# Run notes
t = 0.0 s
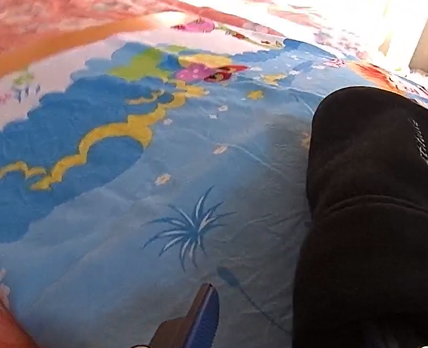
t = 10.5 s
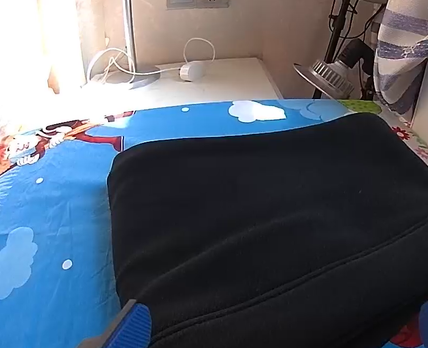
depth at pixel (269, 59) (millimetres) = 959
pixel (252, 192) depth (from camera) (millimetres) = 290
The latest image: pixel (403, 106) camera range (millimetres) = 505
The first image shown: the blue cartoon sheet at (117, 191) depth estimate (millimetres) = 204
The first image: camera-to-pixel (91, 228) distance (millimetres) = 177
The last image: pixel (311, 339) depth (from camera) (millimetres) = 169
